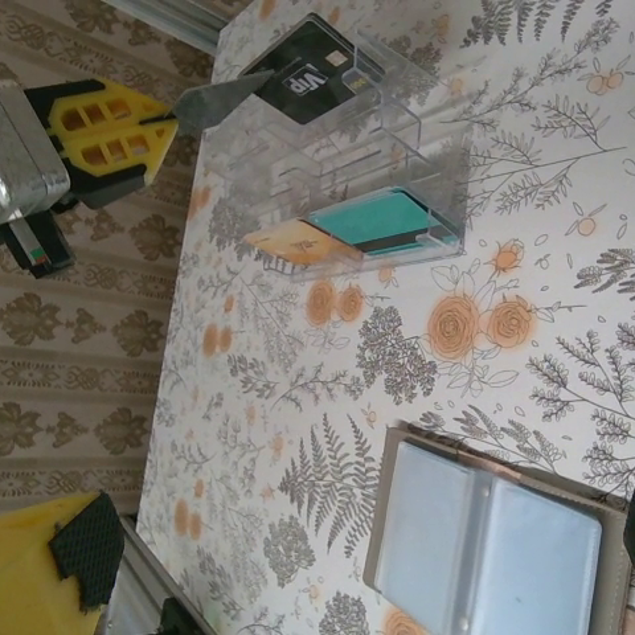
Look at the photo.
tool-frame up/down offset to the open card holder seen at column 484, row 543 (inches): down: 5.8
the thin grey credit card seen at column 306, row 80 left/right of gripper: left
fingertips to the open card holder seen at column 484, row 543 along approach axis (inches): 4.8
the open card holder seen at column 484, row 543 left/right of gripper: right
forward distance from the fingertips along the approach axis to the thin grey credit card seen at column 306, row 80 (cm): 27.2
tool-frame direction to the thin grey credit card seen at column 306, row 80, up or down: up
